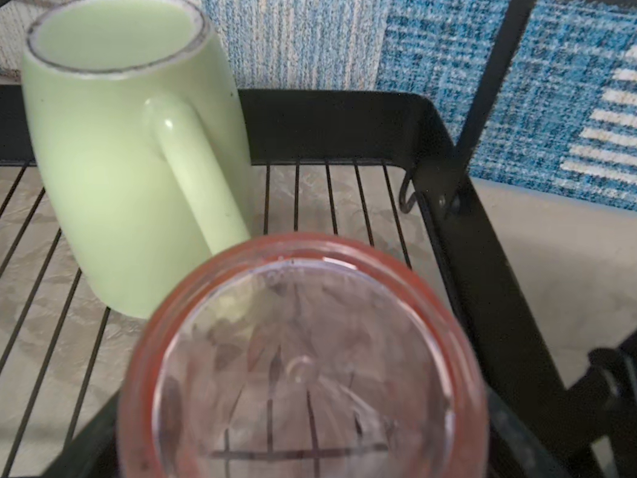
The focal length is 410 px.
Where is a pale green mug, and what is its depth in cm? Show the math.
Location: (114, 173)
Edges: (43, 181), (243, 116)
Size in pixels = sqrt((243 - 43)^2 + (181 - 116)^2) = 210 px
True size ≈ 7.2 cm
Depth = focal length * true size / size in pixels = 410 * 7.2 / 210 = 14.1 cm
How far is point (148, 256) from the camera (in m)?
0.154
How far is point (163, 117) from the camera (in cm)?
12.2
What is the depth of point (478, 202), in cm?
17.5
